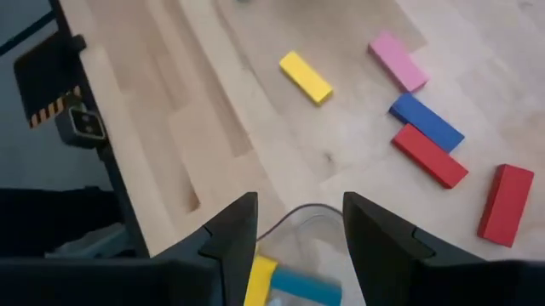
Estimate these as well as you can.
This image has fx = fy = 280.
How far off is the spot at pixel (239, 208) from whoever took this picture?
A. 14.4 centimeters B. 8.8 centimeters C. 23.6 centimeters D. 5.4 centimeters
B
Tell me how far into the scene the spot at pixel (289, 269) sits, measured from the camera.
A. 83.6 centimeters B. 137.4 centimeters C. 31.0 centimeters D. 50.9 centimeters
C
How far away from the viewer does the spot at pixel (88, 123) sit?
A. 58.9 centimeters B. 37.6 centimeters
B
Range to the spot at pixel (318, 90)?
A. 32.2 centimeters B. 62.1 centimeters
A
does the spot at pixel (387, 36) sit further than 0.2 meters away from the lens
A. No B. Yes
B
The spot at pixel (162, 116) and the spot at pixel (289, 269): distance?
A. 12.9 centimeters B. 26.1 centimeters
B
